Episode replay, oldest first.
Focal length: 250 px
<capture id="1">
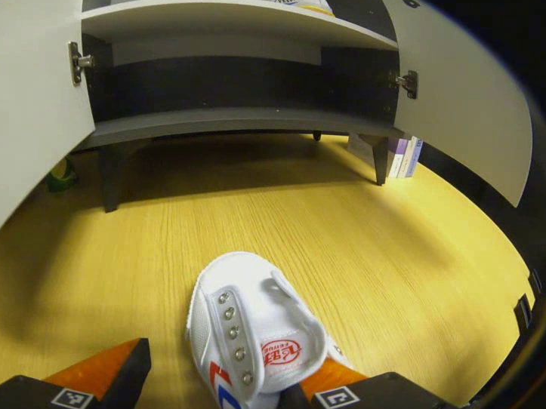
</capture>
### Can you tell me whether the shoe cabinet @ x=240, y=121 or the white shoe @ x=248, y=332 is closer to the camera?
the white shoe

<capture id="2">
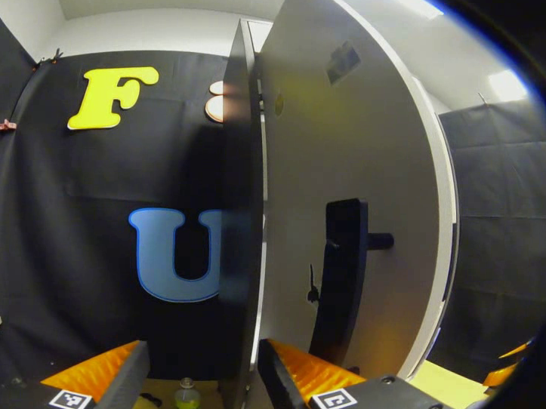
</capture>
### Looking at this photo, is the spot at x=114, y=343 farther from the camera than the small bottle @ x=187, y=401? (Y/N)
Y

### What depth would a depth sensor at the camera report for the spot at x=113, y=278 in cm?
about 50.4 cm

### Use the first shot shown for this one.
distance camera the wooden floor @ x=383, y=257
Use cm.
about 27.1 cm

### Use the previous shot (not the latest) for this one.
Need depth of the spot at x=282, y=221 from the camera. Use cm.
about 30.2 cm

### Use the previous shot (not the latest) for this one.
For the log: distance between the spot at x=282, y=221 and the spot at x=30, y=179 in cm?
about 26.8 cm

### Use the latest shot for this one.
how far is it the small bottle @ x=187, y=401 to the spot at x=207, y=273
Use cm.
about 38.8 cm

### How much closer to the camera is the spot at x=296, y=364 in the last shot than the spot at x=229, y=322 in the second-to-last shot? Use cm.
2.1 cm

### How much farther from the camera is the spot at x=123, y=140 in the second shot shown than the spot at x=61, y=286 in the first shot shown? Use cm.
42.3 cm

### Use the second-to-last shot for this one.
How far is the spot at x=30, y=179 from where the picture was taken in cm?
about 9.5 cm

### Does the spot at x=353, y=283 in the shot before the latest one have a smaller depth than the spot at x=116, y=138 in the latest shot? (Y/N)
Y

